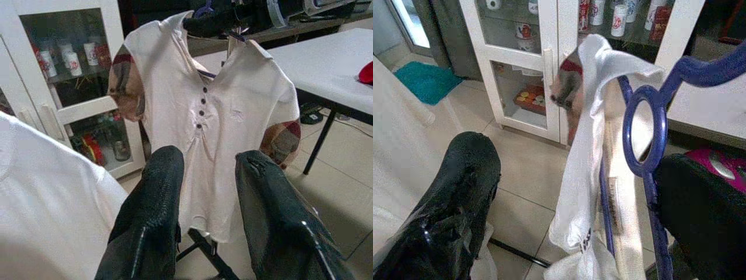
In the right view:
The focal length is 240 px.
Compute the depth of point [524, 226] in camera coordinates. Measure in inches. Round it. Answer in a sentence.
Relative to the camera, point [524, 226] sits at a depth of 36 inches.
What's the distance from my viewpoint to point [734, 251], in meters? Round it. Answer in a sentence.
The z-distance from the camera to point [734, 251] is 0.06 meters.
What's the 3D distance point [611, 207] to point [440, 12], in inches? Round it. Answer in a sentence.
The direct distance between point [611, 207] and point [440, 12] works out to 50 inches.
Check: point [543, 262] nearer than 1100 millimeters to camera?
yes
